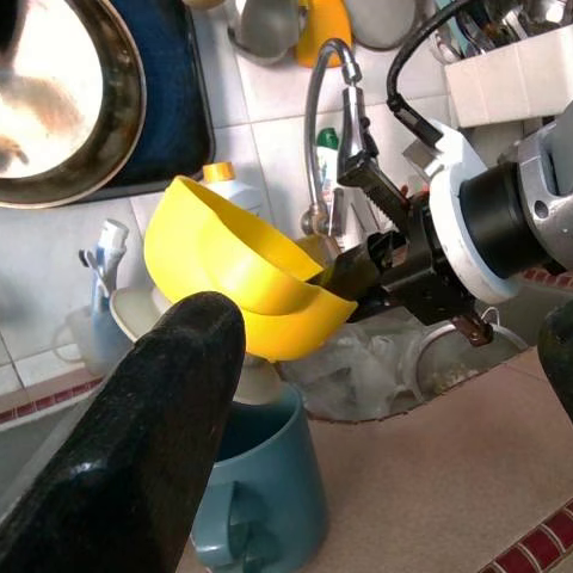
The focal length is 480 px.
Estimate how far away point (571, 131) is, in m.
0.19
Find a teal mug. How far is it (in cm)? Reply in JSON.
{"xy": [262, 513], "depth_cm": 24.8}
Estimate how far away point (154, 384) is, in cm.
6.6
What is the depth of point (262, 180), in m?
0.75
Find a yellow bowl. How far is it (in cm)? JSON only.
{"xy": [203, 244], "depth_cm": 20.6}
